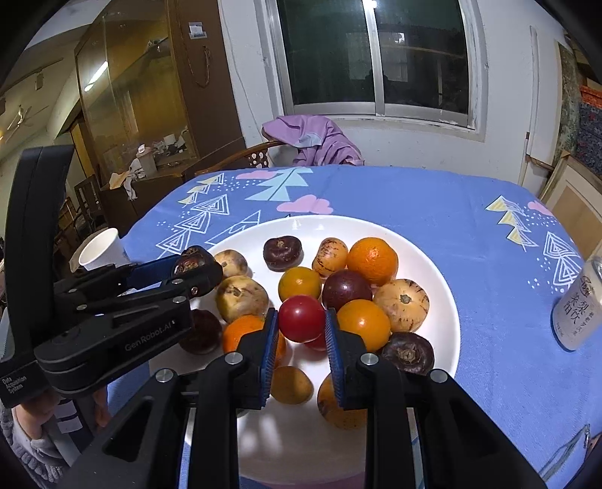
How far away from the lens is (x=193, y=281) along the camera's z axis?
0.449 feet

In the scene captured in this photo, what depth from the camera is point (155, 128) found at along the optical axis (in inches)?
45.21

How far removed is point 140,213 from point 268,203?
4.067 ft

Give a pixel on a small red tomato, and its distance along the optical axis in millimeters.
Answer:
[301,318], 113 millimeters

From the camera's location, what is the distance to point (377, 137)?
3.471 ft

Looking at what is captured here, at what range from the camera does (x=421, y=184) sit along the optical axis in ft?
1.162

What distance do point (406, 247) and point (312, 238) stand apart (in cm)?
10.4

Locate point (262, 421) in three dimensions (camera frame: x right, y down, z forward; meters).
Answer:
(-0.029, 0.117, 0.133)

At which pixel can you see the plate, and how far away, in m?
(444, 286), 0.163 m

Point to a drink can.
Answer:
(581,304)

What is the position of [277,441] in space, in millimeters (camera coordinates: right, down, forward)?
(-17, 126, 121)

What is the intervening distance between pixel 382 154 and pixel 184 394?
1.292m

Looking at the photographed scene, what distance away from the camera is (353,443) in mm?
110

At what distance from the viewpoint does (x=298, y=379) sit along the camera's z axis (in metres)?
0.135

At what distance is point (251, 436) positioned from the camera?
124 mm

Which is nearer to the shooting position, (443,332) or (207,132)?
(443,332)

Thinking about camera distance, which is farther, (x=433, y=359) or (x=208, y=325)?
(x=208, y=325)

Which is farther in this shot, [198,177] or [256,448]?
[198,177]

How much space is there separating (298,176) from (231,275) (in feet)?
0.915

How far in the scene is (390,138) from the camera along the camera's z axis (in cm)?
103.6
